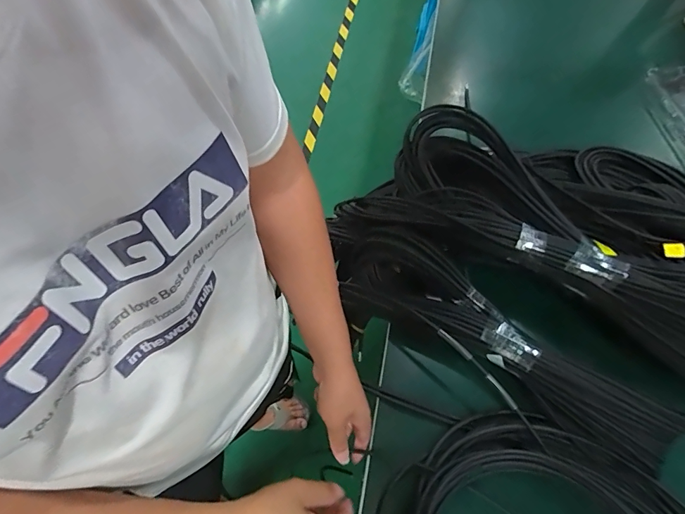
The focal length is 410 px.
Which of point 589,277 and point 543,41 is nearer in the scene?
point 589,277

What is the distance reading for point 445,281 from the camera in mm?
569

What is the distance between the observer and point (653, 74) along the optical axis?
916 millimetres

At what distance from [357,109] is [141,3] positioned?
2.117 m

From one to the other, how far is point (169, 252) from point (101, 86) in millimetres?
97

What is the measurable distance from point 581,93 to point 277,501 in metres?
1.224

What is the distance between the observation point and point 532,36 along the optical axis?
4.603 ft

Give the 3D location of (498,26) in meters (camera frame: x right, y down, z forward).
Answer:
(0.553, -0.823, 1.501)

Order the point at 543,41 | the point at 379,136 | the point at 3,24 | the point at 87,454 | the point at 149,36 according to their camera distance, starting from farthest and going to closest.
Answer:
the point at 379,136, the point at 543,41, the point at 87,454, the point at 149,36, the point at 3,24

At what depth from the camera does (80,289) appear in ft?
0.729

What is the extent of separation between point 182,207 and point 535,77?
1390 millimetres

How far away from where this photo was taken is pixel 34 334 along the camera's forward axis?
0.644 ft

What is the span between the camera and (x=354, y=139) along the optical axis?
2185 millimetres

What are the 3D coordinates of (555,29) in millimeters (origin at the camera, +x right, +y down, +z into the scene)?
(666, -716, 1336)

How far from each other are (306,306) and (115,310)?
249 millimetres

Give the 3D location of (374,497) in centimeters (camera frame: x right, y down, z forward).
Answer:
(4.0, 30.6, 52.5)

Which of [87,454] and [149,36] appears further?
[87,454]

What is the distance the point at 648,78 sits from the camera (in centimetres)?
92.7

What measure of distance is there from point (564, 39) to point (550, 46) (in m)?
0.046

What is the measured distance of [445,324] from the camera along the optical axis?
0.576 meters

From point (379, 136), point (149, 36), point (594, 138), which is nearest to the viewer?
point (149, 36)

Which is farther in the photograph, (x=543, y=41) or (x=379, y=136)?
(x=379, y=136)

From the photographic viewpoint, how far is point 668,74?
3.047ft
